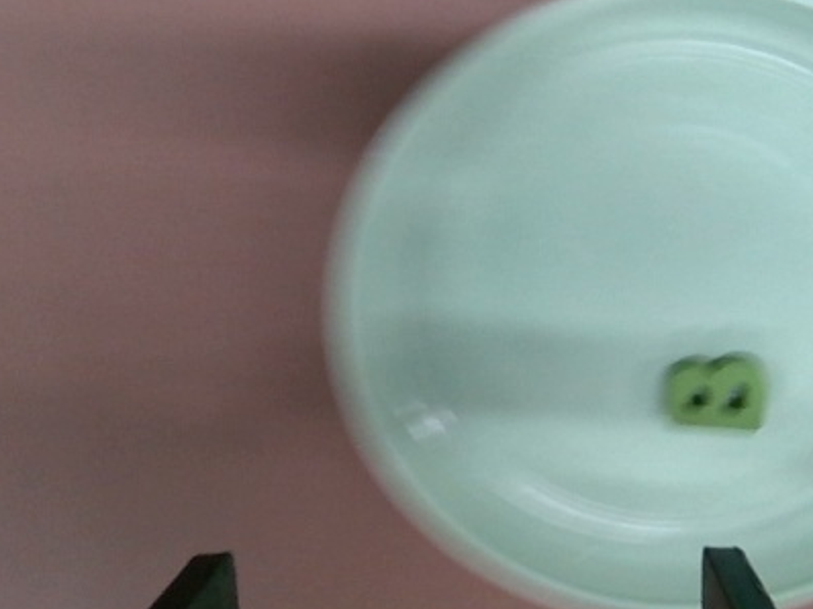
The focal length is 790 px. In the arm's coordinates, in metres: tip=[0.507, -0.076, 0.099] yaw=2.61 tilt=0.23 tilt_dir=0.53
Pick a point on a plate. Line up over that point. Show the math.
Plate: at (701, 174)
Where the gripper would land: (519, 364)
Offset right in the image: about 0.055 m
Offset up in the image: about 0.062 m
Image right, in the arm's axes = (cos(yaw), sin(yaw)) = (cos(2.61), sin(2.61)) = (-0.862, 0.507)
Image up, in the arm's axes = (-sin(yaw), cos(yaw)) = (-0.507, -0.862)
Move = offset right * image right + offset up * image up = 0.055 * (-0.862, 0.507) + 0.062 * (-0.507, -0.862) = (-0.079, -0.026) m
New position = tip + move = (0.507, -0.076) + (-0.079, -0.026) = (0.428, -0.102) m
Distance to move = sqrt((-0.079)^2 + (-0.026)^2) = 0.083 m
Lined up already (within 0.02 m)? 0.083 >= 0.02, so no
